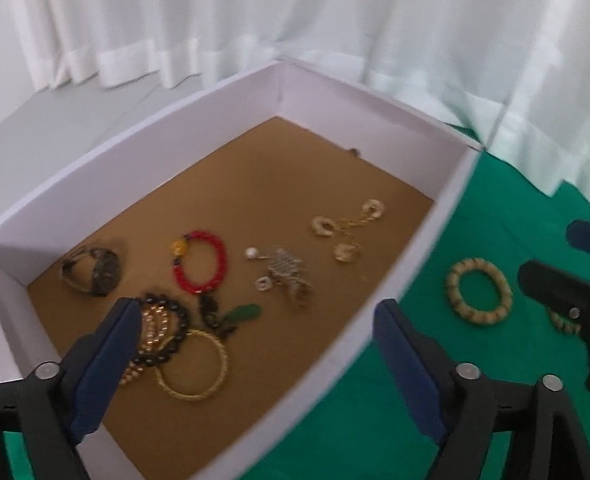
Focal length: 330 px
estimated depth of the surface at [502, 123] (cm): 45.4
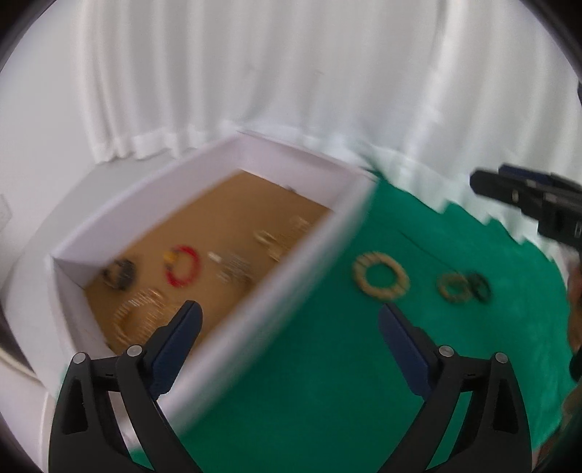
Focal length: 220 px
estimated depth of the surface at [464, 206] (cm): 48.2
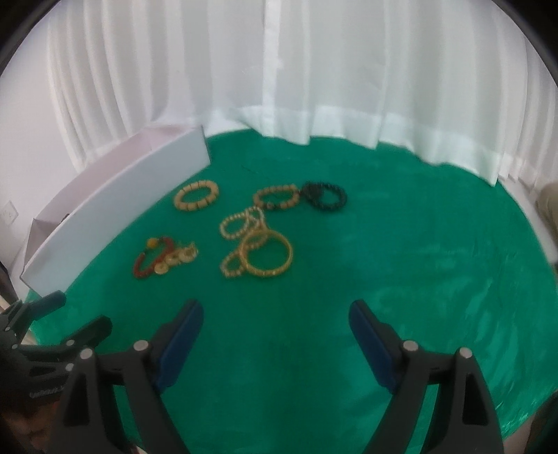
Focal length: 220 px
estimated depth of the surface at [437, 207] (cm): 30.3
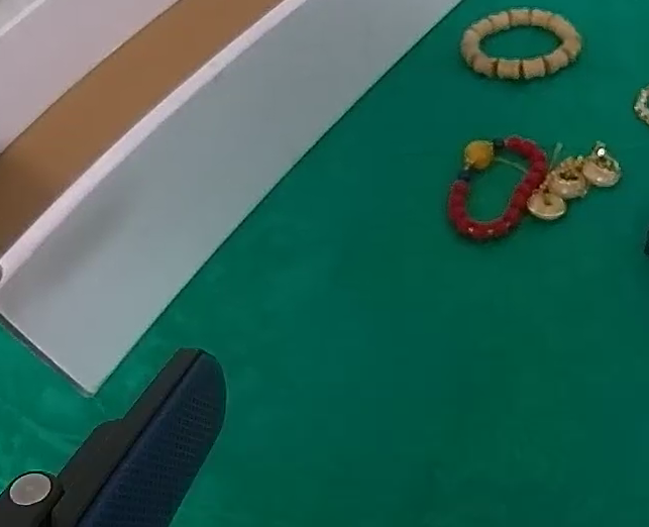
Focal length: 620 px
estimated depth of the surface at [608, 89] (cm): 38.3
